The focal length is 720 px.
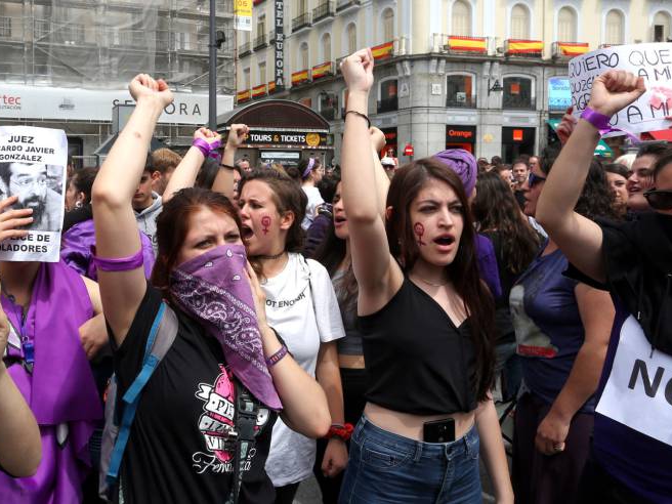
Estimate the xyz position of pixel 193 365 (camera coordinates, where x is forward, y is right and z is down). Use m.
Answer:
(2.06, -0.41, 0.33)

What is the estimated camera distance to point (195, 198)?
2247mm

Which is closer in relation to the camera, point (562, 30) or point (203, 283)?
point (203, 283)

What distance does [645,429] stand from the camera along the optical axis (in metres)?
2.33

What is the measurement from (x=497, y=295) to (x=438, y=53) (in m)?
32.7

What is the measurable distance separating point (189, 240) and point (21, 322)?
757 millimetres

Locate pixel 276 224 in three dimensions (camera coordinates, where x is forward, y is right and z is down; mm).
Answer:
(3252, -271, -122)

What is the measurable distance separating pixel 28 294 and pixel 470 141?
3440 centimetres

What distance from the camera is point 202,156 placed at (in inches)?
130

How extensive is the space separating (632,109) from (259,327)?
2777 mm

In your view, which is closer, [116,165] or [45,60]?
[116,165]

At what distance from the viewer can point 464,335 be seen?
271 centimetres

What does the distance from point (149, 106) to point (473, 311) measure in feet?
4.60

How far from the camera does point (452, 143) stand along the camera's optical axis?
117 feet

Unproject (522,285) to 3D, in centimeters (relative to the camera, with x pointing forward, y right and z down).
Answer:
(355, 89, 16)

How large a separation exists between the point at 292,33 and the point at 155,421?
1772 inches

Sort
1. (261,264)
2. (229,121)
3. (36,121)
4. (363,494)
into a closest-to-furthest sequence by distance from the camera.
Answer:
(363,494) < (261,264) < (36,121) < (229,121)

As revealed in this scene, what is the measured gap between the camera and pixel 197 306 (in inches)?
84.7

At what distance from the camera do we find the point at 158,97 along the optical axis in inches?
91.1

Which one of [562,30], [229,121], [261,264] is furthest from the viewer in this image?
[562,30]

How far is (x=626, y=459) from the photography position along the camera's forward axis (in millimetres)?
2423

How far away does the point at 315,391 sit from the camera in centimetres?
233
